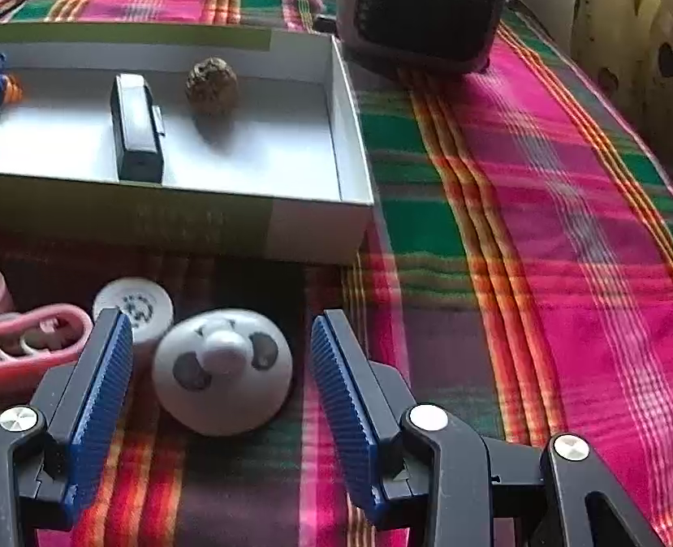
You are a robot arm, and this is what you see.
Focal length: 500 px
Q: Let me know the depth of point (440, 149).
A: 10.9 inches
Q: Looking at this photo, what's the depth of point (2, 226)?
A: 6.8 inches
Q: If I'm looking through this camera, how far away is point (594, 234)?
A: 10.1 inches
